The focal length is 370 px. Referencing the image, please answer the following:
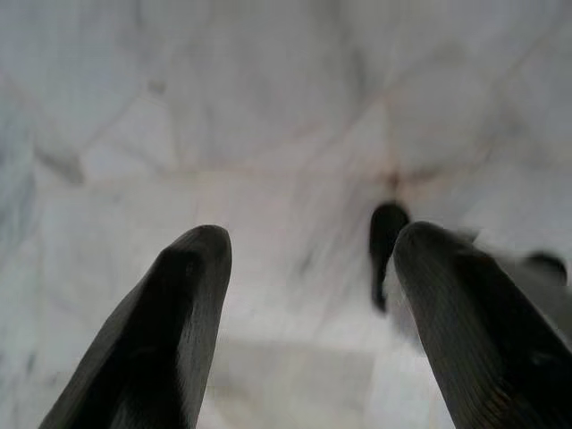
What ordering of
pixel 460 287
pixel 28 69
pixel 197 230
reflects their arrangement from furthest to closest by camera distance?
pixel 28 69 > pixel 197 230 > pixel 460 287

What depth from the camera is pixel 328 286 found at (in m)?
0.64

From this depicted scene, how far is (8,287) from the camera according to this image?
0.81 metres

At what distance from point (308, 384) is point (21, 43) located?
3.275 feet

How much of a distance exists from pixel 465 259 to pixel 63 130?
91.0 centimetres

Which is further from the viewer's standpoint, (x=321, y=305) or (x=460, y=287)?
(x=321, y=305)

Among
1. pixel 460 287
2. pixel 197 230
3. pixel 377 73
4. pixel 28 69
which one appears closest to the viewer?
pixel 460 287

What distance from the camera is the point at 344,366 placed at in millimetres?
647

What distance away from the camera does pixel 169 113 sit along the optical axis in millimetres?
668

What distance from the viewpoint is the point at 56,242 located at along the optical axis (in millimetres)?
775

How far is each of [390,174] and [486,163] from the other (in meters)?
0.16

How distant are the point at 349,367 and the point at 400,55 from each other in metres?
0.55

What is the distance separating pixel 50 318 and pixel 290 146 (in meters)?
0.65

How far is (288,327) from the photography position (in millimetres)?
657

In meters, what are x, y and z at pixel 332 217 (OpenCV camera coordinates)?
(0.074, 0.001, 0.636)

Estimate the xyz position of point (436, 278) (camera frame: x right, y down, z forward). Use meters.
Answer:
(0.032, 0.013, 0.080)

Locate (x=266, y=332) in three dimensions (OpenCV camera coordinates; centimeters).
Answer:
(-4.1, 20.9, 66.3)

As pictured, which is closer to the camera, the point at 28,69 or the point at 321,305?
the point at 321,305

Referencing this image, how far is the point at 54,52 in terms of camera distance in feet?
2.73

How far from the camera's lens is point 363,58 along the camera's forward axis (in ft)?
2.02

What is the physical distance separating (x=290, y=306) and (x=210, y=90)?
0.41 m

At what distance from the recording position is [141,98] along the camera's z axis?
2.277ft

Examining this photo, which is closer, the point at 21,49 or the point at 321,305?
the point at 321,305
